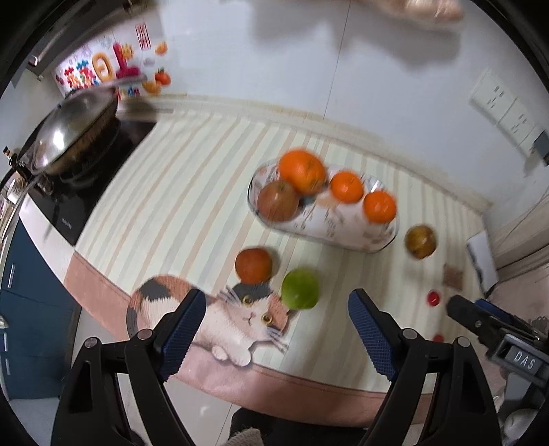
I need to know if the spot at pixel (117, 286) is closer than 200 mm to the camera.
no
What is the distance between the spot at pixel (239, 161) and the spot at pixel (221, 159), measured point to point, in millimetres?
It comes to 39 mm.
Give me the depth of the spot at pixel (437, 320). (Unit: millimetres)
It's 291 mm away.
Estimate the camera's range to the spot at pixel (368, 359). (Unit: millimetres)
I'd estimate 268 mm.
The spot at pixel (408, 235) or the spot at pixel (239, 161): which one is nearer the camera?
The spot at pixel (408, 235), I think.
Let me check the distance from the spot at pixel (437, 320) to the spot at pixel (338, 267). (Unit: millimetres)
Best guess: 242 mm.
